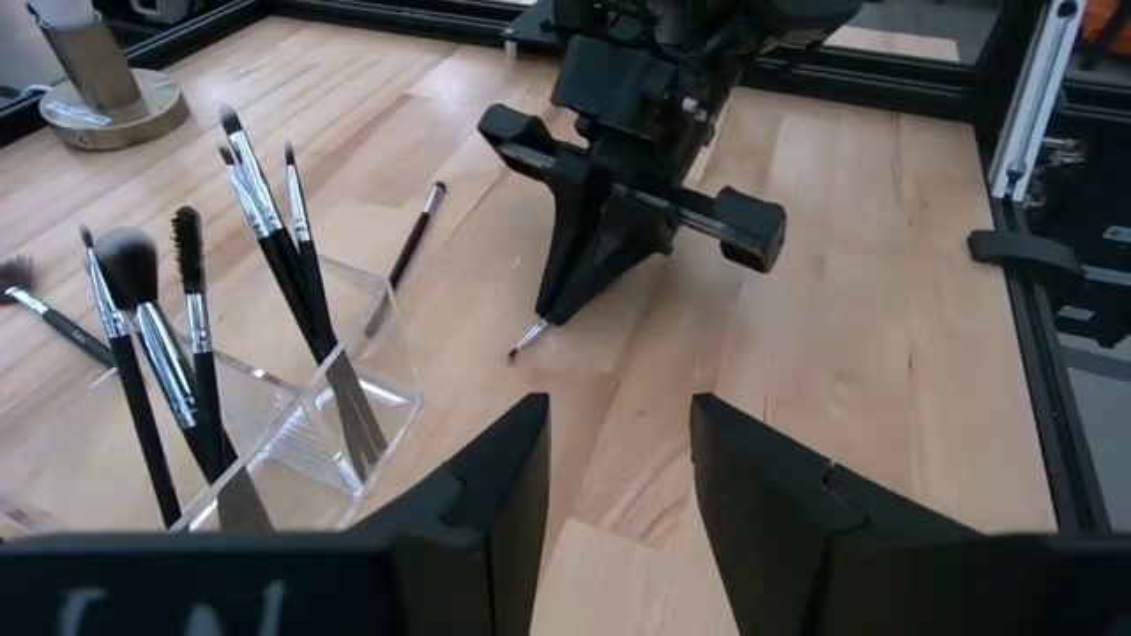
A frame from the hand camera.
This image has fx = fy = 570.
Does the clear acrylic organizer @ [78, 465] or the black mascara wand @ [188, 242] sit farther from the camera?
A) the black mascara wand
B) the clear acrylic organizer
B

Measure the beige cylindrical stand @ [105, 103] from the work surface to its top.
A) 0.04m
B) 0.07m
B

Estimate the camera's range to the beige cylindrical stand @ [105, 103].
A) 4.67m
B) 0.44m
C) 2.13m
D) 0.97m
B

